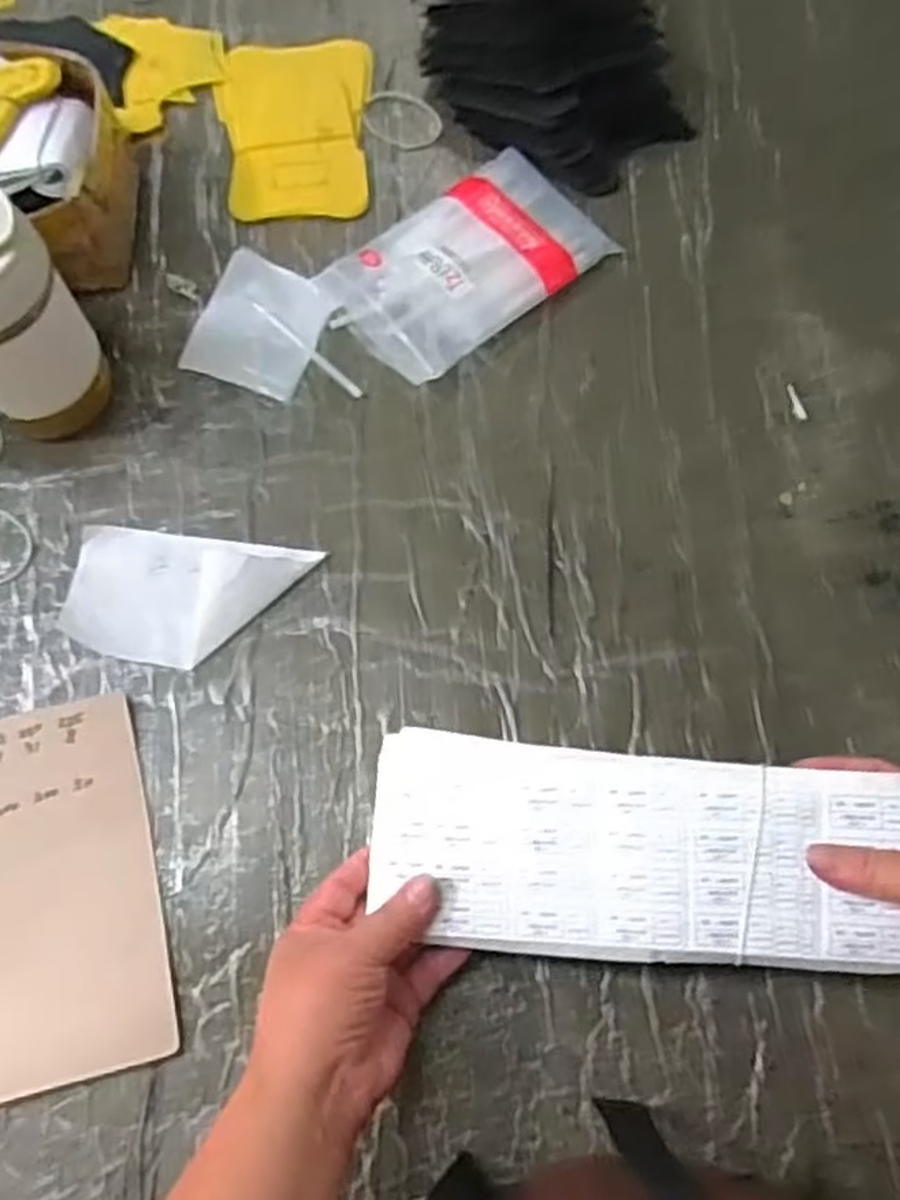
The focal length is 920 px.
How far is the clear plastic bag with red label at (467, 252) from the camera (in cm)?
63.0
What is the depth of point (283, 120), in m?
0.67
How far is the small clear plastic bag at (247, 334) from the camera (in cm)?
63.1
